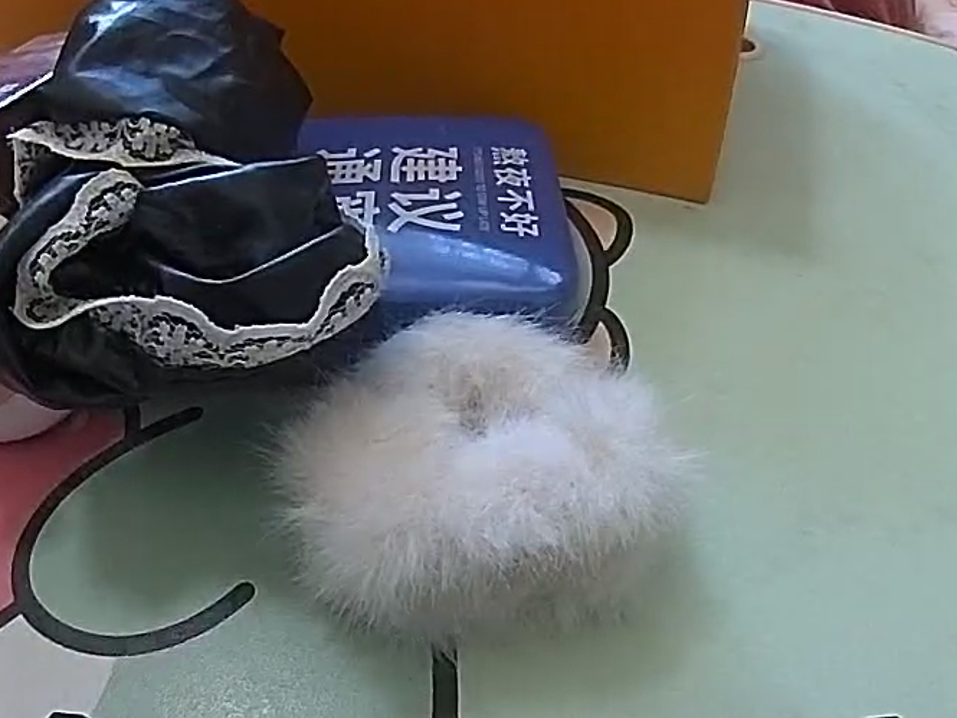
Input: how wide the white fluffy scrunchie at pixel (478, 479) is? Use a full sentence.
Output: The white fluffy scrunchie at pixel (478, 479) has a width of 5.3 centimeters.
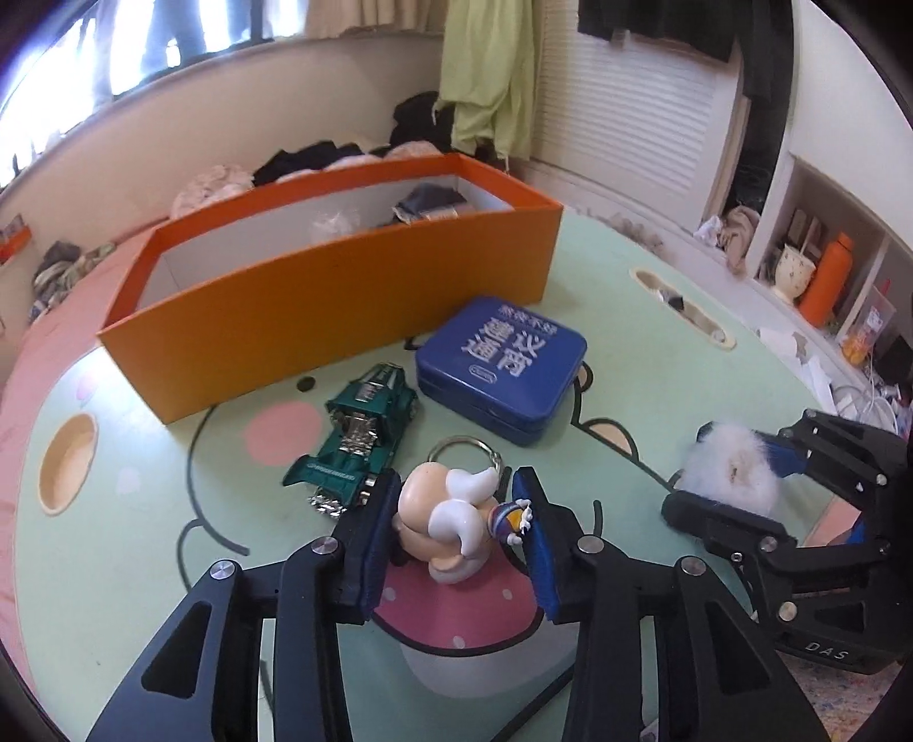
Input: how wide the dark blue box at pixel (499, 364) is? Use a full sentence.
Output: The dark blue box at pixel (499, 364) has a width of 6.1 centimeters.
